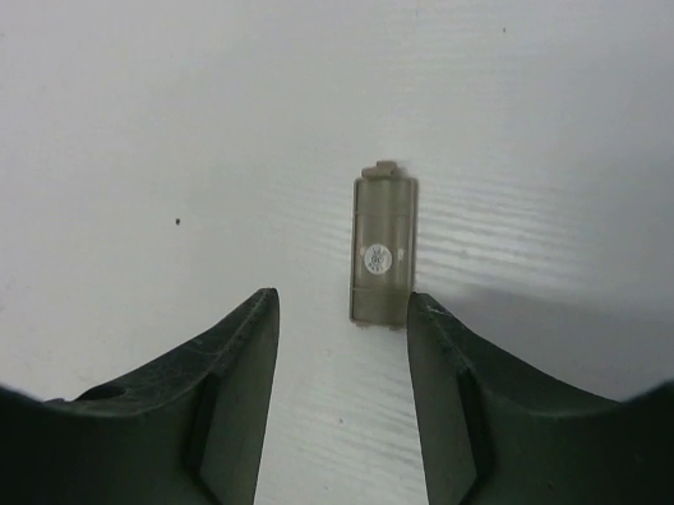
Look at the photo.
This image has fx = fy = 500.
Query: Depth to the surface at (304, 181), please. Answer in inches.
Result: 8.0in.
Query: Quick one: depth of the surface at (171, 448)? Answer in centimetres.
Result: 6.3cm.
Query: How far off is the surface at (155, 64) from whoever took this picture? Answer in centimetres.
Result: 24.0cm.
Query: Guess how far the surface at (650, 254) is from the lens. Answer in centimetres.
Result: 14.9cm.
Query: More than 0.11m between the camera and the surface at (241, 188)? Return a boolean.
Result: True
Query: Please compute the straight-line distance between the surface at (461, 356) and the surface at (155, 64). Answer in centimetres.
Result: 21.4cm.
